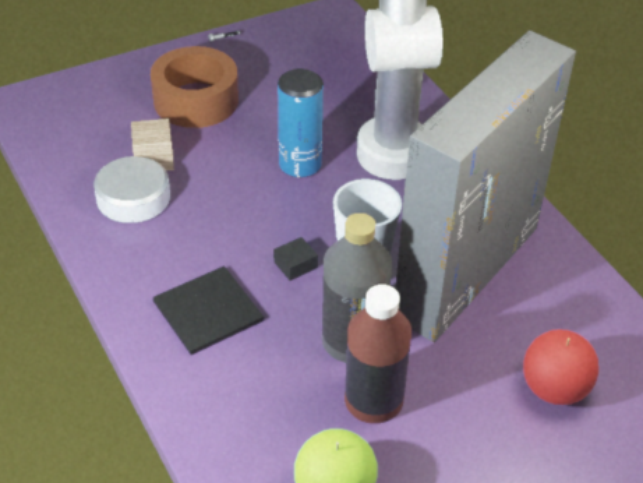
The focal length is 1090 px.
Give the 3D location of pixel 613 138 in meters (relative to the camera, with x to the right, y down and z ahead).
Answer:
(0.759, -0.267, 2.787)

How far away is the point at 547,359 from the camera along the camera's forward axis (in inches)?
42.60

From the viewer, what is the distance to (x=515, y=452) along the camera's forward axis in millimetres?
1082

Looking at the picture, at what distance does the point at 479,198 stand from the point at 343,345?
0.21m

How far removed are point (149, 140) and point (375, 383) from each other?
1.500 ft

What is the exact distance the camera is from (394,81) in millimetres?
1268

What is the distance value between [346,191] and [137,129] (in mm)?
307

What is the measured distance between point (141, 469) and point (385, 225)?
1124 mm

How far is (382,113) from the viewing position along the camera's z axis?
4.299 feet

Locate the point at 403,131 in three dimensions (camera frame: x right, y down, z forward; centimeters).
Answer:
(10.0, -13.4, 132.3)

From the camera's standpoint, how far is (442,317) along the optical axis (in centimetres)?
115.9

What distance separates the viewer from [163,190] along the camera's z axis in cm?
129.1

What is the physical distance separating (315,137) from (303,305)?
0.22 m

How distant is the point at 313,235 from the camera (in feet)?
4.22

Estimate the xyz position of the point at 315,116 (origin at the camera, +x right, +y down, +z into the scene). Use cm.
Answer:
(-0.6, -14.8, 129.0)

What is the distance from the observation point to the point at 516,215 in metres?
1.21

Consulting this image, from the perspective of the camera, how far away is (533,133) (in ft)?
3.68
